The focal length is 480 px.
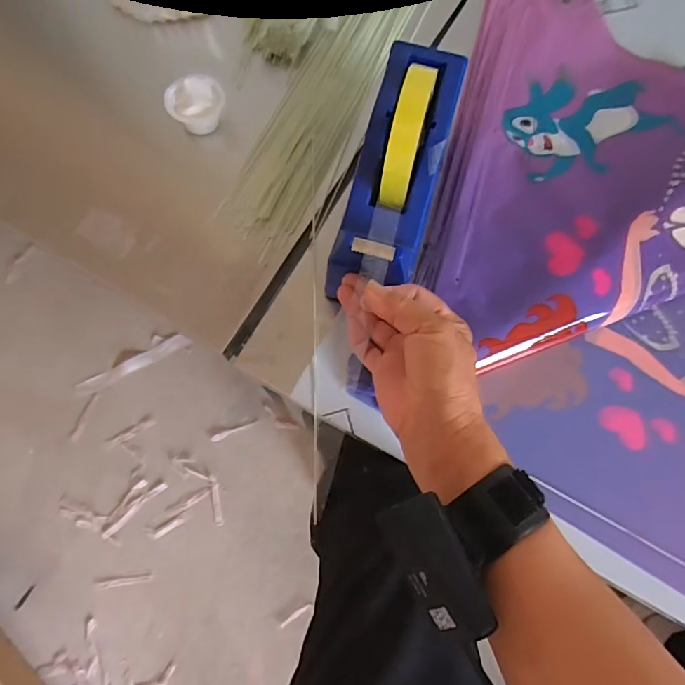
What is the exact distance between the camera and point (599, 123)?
46.8cm

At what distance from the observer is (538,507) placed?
0.837ft

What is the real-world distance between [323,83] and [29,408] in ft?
2.33

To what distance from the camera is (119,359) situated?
0.88 m

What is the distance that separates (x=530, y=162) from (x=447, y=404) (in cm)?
29.4

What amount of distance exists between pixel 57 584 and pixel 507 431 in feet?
2.50

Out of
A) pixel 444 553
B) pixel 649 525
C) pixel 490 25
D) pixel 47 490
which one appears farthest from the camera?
pixel 47 490

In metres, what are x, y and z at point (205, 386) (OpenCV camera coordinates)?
(-0.248, 0.080, 0.869)

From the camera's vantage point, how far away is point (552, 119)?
18.70 inches

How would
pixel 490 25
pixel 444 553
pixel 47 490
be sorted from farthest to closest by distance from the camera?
pixel 47 490
pixel 490 25
pixel 444 553

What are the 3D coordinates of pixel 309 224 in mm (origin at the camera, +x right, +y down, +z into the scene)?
(-31, -110, 448)

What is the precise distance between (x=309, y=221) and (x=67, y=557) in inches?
27.81

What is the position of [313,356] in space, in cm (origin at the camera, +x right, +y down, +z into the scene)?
(-2.6, 1.3, 42.2)

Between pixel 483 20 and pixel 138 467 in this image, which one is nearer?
pixel 483 20

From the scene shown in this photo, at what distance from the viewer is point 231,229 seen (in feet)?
1.47

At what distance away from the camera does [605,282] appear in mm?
403

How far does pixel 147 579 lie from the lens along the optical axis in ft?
2.51

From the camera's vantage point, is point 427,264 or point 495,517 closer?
point 495,517

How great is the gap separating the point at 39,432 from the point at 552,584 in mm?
842

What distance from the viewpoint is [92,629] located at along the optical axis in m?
0.75

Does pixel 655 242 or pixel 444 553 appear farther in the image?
pixel 655 242

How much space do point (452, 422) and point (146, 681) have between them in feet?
2.45

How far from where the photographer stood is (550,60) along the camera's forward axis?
0.51 metres
